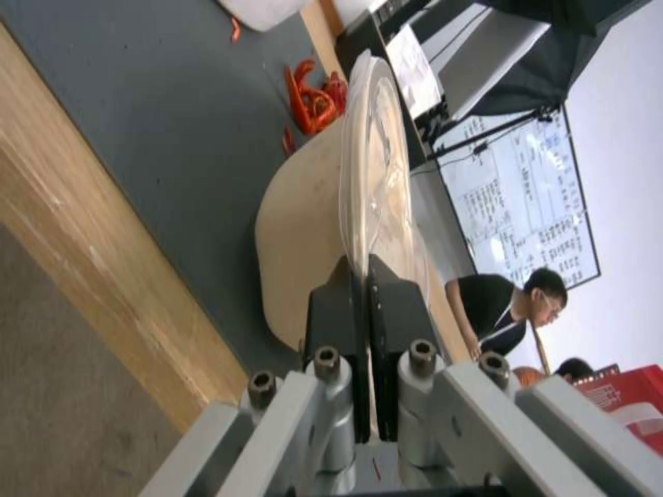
Compute the norm of the vector from the point at (x=240, y=210) to the point at (x=519, y=141). Give it in centimeters. Just the number. Answer: 272
From this vantage point, how far off is the point at (x=88, y=214), in centimeters? Just the number. Answer: 11
From the camera, how far is the point at (x=240, y=210), in centimeters? Just the number. Answer: 19
From the point at (x=347, y=286), how far is the point at (x=88, y=214), in centimeters? Just the number. Answer: 9
Give me the depth of the point at (x=432, y=223). Give it in centimeters. Just the number. Answer: 292
